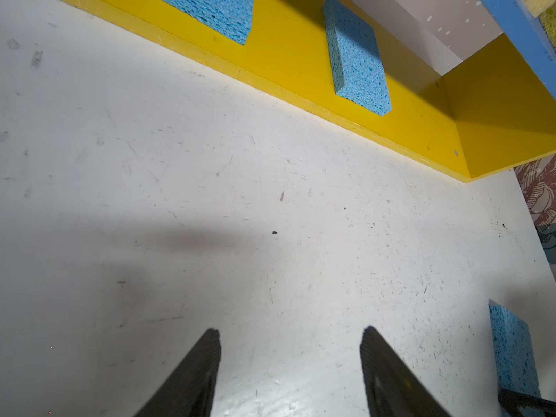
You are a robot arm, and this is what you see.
Query: i need the depth for the surface at x=239, y=180
Use centimetres. Roughly is fine. Reply in plain English.
Result: Measured from the camera, the surface at x=239, y=180 is 17 centimetres away.
Query: How far into the scene is the surface at x=450, y=121, counting from the camera? Use centimetres. Roughly is fine. Reply in plain English.
Result: In camera coordinates, the surface at x=450, y=121 has a depth of 38 centimetres.
Query: How far from the camera would you say the surface at x=75, y=27 is? Use centimetres. Roughly is fine. Reply in plain English.
Result: The camera depth at the surface at x=75, y=27 is 14 centimetres.
Query: Which has the larger distance to the camera, the surface at x=434, y=391 or the surface at x=167, y=137? Reply in plain English.
Result: Between the surface at x=434, y=391 and the surface at x=167, y=137, the object deeper in the scene is the surface at x=434, y=391.
Query: Is the surface at x=419, y=213 farther from the camera than the surface at x=40, y=111, or is it the other way around? Reply in plain English.
Result: Comparing the surface at x=419, y=213 with the surface at x=40, y=111, the object at greater depth is the surface at x=419, y=213.
Query: Measure how far the surface at x=419, y=213 and the surface at x=239, y=180 are from each other. Use centimetres. Roughly is fine. Reply in plain English.
Result: The 3D distance between the surface at x=419, y=213 and the surface at x=239, y=180 comes to 23 centimetres.
